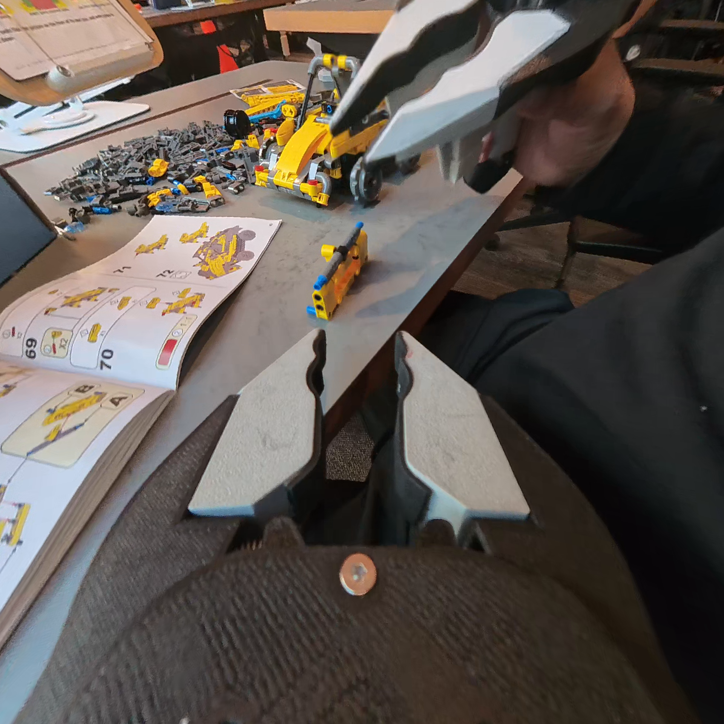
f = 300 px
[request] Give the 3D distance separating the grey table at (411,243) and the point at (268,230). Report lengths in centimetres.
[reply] I'd say 12.5 centimetres.
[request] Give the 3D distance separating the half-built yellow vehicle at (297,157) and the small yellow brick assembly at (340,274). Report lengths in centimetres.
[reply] I'd say 14.4 centimetres.
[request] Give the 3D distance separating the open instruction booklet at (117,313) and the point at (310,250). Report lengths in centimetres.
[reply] I'd say 13.9 centimetres.
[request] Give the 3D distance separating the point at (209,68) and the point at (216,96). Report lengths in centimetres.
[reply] I'd say 218.4 centimetres.
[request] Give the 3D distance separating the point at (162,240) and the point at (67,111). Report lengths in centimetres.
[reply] I'd say 53.8 centimetres.
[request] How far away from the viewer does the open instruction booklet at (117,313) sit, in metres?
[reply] Around 0.188 metres.
